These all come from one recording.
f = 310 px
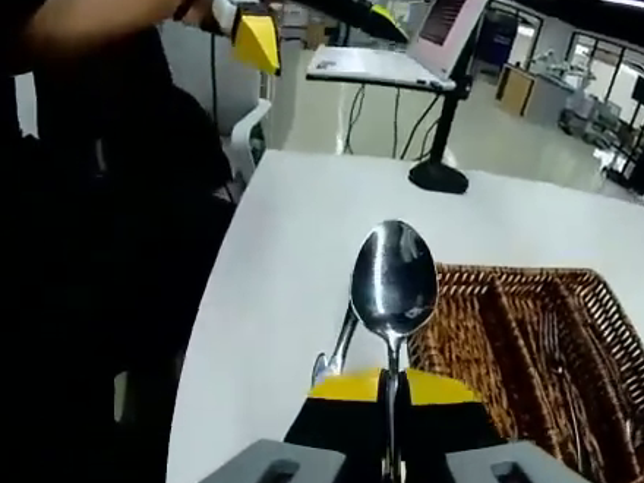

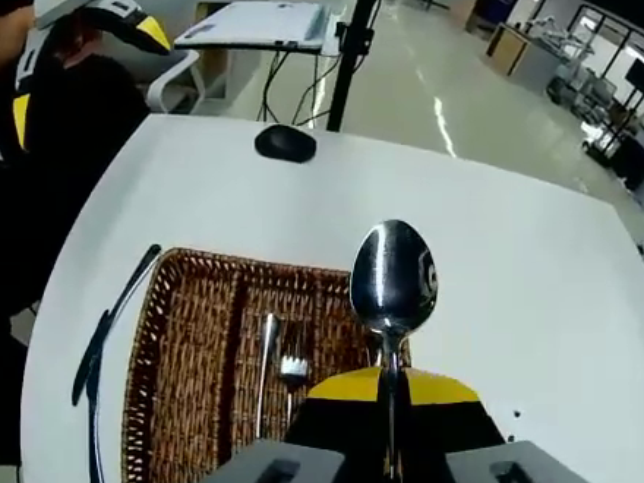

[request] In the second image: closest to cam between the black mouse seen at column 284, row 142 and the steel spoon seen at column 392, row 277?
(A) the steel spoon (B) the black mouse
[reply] A
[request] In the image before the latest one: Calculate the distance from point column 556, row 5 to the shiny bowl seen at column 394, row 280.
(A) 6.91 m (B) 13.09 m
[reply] A
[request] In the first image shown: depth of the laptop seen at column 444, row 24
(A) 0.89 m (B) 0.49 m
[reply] B
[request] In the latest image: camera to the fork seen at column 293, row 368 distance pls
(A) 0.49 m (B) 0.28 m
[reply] B
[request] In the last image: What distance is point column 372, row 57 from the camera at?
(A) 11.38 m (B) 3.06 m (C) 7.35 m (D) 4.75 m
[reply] B
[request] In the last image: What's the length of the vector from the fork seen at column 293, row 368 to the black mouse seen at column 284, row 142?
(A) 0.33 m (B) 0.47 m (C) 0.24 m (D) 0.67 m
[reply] A
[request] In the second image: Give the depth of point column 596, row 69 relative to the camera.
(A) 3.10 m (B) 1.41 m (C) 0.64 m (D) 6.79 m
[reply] A
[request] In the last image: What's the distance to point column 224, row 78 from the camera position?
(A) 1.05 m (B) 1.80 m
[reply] B
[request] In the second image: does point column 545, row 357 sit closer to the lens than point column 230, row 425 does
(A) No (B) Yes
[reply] A
